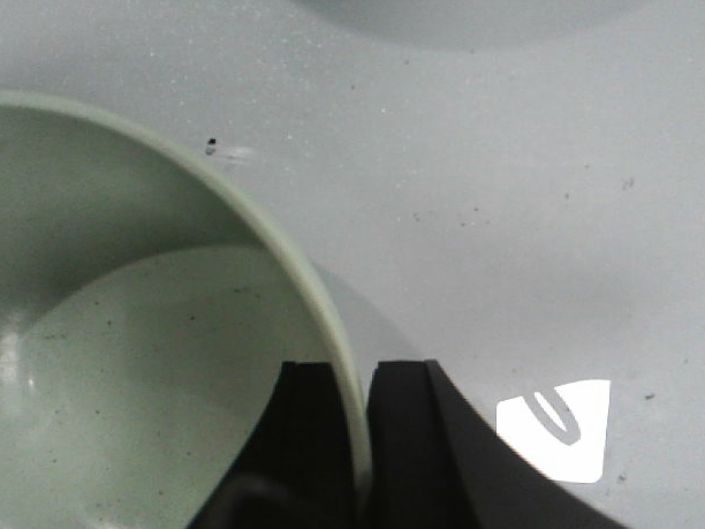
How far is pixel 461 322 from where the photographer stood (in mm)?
154

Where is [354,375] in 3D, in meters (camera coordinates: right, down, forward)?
(0.000, 0.029, 0.151)

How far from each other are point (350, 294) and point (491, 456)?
3.20 inches

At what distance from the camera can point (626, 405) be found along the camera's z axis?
0.152 m

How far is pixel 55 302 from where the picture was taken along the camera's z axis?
154 millimetres

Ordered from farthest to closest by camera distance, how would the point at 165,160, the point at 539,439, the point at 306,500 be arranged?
the point at 539,439, the point at 165,160, the point at 306,500

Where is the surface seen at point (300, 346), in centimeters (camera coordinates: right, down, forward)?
(-1.4, 2.1, 14.9)

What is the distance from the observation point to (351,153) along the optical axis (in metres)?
0.153

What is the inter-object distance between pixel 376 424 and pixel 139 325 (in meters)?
0.086

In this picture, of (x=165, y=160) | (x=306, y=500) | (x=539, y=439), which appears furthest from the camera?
(x=539, y=439)

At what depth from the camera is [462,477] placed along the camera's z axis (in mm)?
75

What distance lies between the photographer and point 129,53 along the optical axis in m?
0.156

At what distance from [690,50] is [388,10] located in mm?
76

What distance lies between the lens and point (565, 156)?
0.482ft

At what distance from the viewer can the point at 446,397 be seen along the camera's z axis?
3.83 inches

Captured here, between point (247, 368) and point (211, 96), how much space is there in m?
0.074

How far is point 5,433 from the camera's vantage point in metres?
0.153

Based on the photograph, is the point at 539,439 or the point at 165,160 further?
the point at 539,439

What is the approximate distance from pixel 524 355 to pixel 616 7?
91 mm

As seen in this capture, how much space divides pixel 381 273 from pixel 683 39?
3.75 inches

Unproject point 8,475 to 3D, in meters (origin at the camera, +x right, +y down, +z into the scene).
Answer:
(-0.091, 0.056, 0.152)

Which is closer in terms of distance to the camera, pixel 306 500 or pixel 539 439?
pixel 306 500

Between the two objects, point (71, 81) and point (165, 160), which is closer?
point (165, 160)
